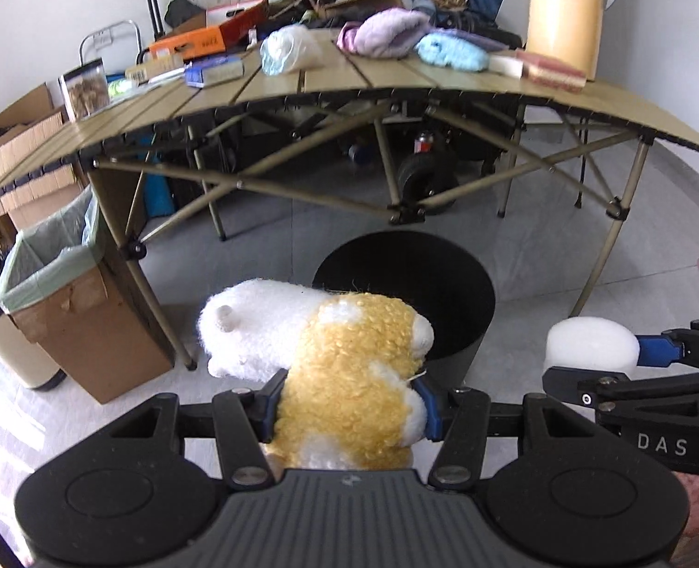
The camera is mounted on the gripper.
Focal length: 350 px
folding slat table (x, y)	column 336, row 88
